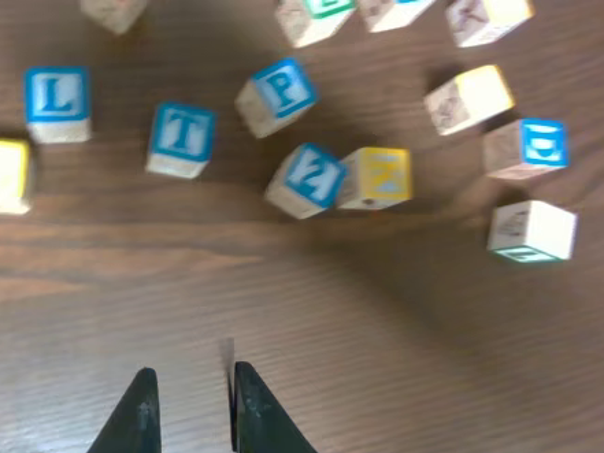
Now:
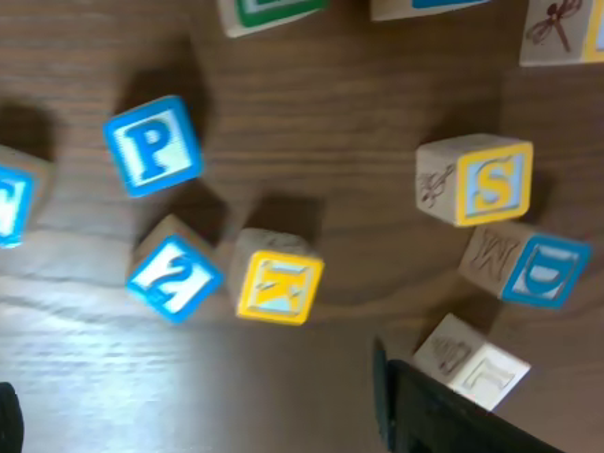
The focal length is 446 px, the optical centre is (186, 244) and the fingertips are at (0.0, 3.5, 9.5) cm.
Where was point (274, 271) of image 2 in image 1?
[377, 161]
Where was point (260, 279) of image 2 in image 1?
[369, 169]
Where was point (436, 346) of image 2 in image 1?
[500, 229]
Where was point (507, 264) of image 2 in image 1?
[515, 143]
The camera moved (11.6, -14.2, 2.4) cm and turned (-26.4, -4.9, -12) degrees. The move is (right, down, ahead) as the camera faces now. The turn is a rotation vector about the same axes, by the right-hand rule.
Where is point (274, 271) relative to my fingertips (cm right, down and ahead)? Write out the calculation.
Match in image 1: (377, 161)
Lens distortion: small
Corrected for the turn = (377, 161) rotated by (26.4, 4.9, 12) degrees = (512, -37)
Disparity in y = -37 - 271 = -308 px
Pixels from centre = -37 - 244 = -281 px
Depth = (focal length × move down - pixels from centre × move ahead) / disparity = (446 × (-14.2) - (-281) × 2.4) / (-308) = (-6333.2 - (-674.4)) / (-308) = -5658.8 / (-308) = 18.4 cm
Right of the camera = (x - centre x) × depth / focal length = (274 - 186) × 18.4 / 446 = 3.6 cm
Down from the camera = (y - centre y) × depth / focal length = (271 - 244) × 18.4 / 446 = 1.1 cm
Offset = (right, down, depth) - fingertips = (3.6, 1.1, 18.4) - (0.0, 3.5, 9.5) = (3.6, -2.4, 8.9) cm
Between the fingers? no
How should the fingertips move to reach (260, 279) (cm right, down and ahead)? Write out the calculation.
Match in image 1: (369, 169)
Lens distortion: small
Corrected for the turn = (369, 169) rotated by (26.4, 4.9, 12) degrees = (497, -28)
Disparity in y = -28 - 279 = -307 px
Pixels from centre = -28 - 244 = -272 px
Depth = (focal length × move down - pixels from centre × move ahead) / disparity = (446 × (-14.2) - (-272) × 2.4) / (-307) = (-6333.2 - (-652.8)) / (-307) = -5680.4 / (-307) = 18.5 cm
Right of the camera = (x - centre x) × depth / focal length = (260 - 186) × 18.5 / 446 = 3.1 cm
Down from the camera = (y - centre y) × depth / focal length = (279 - 244) × 18.5 / 446 = 1.5 cm
Offset = (right, down, depth) - fingertips = (3.1, 1.5, 18.5) - (0.0, 3.5, 9.5) = (3.1, -2.0, 9.0) cm
Between the fingers? no
